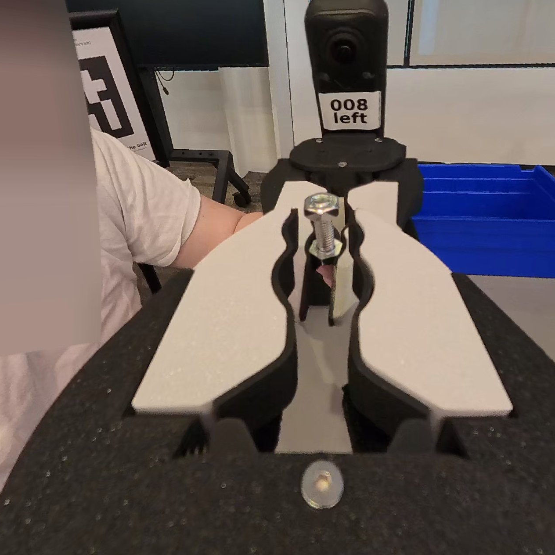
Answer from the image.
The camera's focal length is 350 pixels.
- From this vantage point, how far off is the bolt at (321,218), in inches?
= 5.2
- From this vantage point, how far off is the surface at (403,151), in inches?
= 7.9
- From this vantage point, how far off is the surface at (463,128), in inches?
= 96.5
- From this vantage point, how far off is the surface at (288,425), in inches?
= 14.4
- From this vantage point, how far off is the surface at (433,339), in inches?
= 2.9
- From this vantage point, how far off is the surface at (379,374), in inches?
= 2.7
